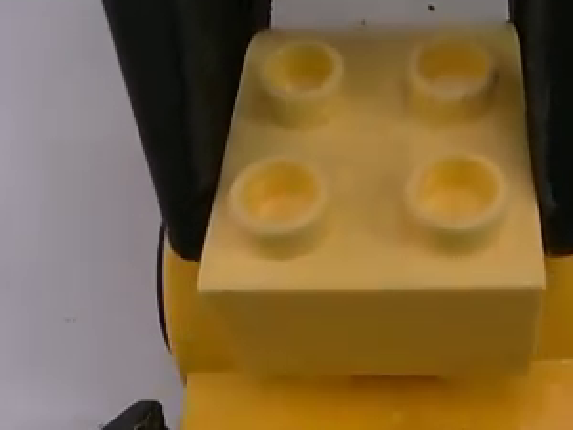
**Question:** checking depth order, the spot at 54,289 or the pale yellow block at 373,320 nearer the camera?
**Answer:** The pale yellow block at 373,320

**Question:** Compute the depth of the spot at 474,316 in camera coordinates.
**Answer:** 7.5 centimetres

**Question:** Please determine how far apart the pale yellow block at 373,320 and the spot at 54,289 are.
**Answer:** 7.0 centimetres

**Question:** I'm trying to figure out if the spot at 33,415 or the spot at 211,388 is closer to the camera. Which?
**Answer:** The spot at 211,388

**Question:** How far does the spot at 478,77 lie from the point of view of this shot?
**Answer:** 8.2 centimetres

